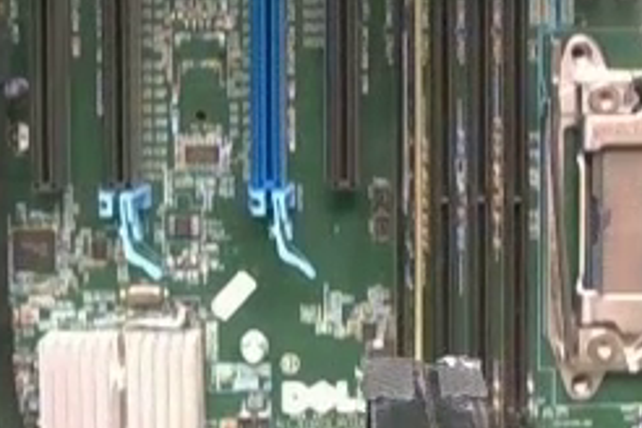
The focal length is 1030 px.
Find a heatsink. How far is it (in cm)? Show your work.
Location: (118, 403)
Opposite edges: (39, 408), (203, 398)
Apparent size = √((203 - 39)² + (408 - 398)²) = 164 px
Physical size ≈ 4.6 cm
Distance from the camera = focal length × physical size / apparent size = 1030 × 4.6 / 164 = 28.9 cm
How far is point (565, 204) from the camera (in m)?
0.295
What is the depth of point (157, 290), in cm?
29.3
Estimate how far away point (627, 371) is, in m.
0.299
